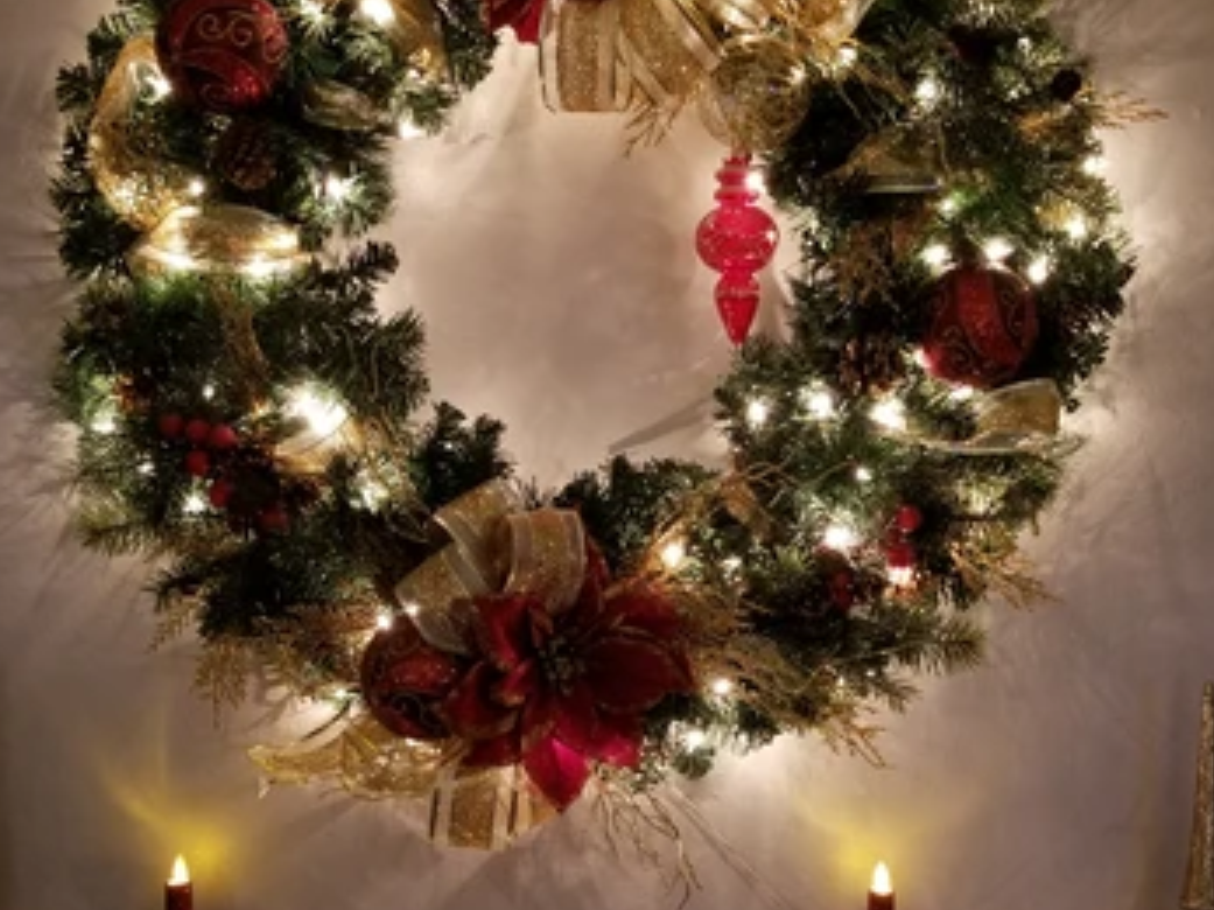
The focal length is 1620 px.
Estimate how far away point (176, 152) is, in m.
1.20
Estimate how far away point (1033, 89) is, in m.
1.23
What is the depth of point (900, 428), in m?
1.25
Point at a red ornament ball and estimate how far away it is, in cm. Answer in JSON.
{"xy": [222, 47], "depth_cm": 114.1}
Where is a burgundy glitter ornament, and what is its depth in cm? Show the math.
Position in the image: (736, 246)
Edge pixels: (736, 155), (736, 341)
Size in the image = 341 − 155 = 186 px
Real size ≈ 14.3 cm
Distance from the camera = focal length × real size / size in the image = 1620 × 14.3 / 186 = 124.5 cm
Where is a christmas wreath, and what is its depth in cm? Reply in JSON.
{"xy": [645, 19], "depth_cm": 119.4}
